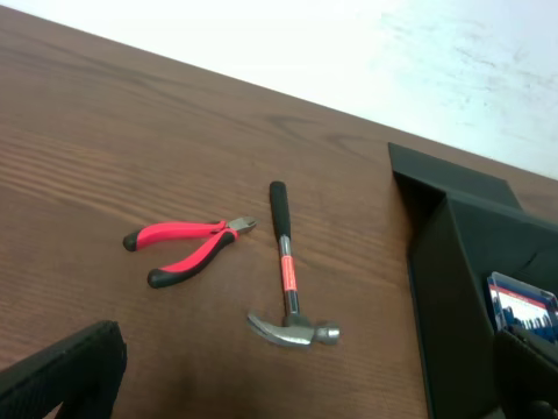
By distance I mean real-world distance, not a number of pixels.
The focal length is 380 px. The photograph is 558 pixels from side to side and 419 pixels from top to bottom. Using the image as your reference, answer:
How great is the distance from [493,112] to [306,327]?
488mm

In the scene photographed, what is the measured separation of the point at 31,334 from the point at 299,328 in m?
0.165

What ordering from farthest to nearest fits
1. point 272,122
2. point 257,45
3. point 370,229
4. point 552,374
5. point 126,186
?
point 257,45
point 272,122
point 370,229
point 126,186
point 552,374

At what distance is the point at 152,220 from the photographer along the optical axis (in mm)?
328

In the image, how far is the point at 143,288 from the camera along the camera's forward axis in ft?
0.908

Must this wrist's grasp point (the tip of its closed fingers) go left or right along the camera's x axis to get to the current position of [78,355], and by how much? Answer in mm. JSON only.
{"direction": "left", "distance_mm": 48}

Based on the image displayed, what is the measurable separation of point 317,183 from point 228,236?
15.0 centimetres

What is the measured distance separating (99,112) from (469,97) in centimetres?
50.6

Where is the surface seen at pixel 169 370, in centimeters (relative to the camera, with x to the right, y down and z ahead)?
(-6.7, 9.9, 23.7)

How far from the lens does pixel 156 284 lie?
27.4cm

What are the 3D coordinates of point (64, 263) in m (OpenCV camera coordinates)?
(-0.150, 0.038, 0.277)

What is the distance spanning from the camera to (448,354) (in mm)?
251

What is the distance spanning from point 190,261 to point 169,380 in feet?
0.280

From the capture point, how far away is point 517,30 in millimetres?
488

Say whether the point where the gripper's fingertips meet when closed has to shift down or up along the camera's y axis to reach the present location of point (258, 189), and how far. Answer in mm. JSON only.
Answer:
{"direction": "up", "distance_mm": 55}

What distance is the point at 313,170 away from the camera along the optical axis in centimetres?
44.8

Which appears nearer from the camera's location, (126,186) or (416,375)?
(416,375)

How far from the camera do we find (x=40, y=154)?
357 millimetres

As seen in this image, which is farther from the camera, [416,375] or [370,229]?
[370,229]

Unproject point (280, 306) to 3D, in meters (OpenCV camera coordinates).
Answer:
(0.002, 0.075, 0.291)

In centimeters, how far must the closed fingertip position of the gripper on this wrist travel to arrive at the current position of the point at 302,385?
17.3

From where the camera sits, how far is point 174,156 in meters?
0.403

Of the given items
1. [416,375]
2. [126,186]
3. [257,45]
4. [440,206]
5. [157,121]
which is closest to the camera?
[416,375]

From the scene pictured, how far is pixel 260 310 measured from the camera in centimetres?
28.5

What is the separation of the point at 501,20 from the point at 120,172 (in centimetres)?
51.3

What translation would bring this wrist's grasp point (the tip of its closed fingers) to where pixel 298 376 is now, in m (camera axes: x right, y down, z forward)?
(0.006, 0.078, 0.157)

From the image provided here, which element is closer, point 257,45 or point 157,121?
point 157,121
